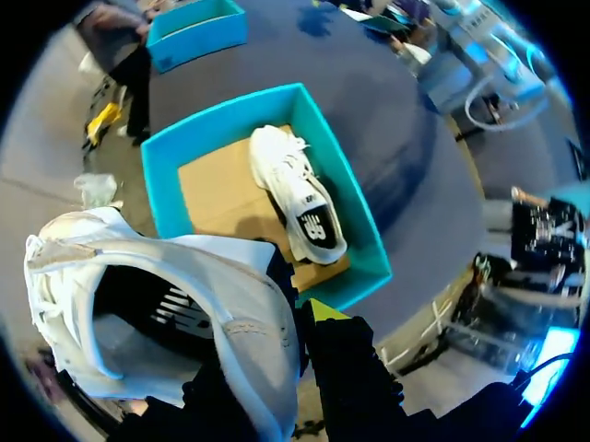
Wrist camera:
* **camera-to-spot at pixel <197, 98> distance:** 39.4 centimeters
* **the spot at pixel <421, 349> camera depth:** 126.9 centimeters
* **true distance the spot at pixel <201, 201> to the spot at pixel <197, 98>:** 29.9 centimeters
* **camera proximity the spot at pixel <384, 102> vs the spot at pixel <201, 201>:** The spot at pixel <201, 201>
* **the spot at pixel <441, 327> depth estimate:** 130.1 centimeters
